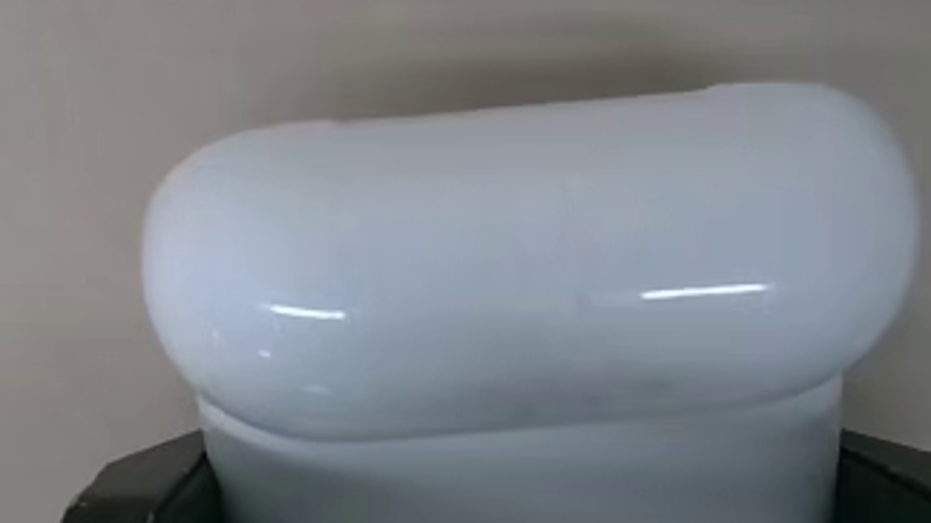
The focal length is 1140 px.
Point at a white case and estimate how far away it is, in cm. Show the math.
Pixel: (530, 420)
Endpoints: (204, 432), (842, 374)
Size in pixels = √((842 - 204)² + (432 - 374)²) = 641 px
Physical size ≈ 4.6 cm
Distance from the camera = focal length · physical size / size in pixels = 1140 · 4.6 / 641 = 8.2 cm
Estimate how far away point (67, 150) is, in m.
0.095
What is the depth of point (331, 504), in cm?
8.4
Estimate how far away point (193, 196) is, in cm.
7.8
